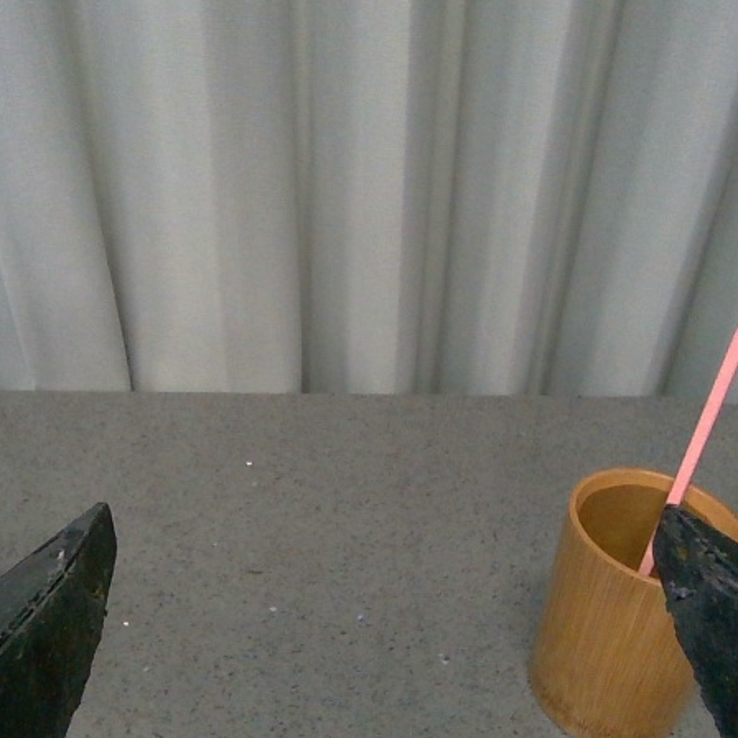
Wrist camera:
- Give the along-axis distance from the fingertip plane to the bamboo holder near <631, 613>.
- 0.124 m
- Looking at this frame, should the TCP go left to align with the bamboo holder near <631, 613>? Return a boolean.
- False
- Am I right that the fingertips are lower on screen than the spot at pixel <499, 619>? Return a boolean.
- False
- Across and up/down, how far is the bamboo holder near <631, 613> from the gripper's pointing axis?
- 0.133 m to the right; 0.171 m down
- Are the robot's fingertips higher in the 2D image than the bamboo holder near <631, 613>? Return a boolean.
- True
